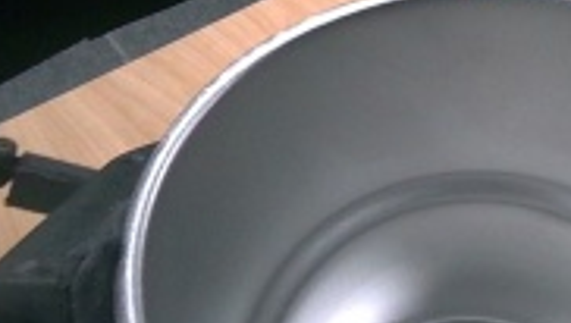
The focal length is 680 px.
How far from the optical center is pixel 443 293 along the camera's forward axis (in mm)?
117

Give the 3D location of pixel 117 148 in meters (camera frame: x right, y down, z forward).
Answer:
(-0.100, -0.008, 0.445)

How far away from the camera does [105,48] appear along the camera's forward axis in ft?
5.077

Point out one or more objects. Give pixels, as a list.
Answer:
- shiny steel cup [503,277]

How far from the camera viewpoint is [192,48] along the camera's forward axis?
19.73 inches

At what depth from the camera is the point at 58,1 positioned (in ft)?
4.303

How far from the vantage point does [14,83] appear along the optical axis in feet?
4.707

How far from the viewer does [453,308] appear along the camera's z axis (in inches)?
4.66

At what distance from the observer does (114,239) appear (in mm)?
75

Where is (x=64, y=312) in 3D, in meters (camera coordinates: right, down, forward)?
(-0.020, 0.014, 0.068)

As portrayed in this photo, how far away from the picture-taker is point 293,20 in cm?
50.6
